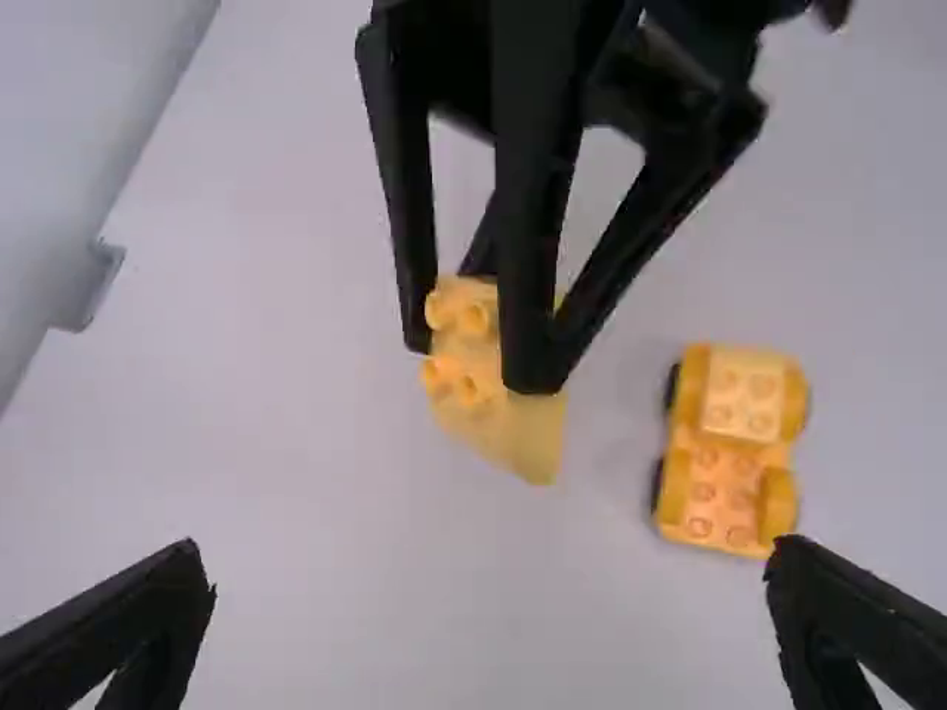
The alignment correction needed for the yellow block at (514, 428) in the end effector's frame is 6 mm to the right and 2 mm up.
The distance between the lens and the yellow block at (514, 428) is 129 mm.
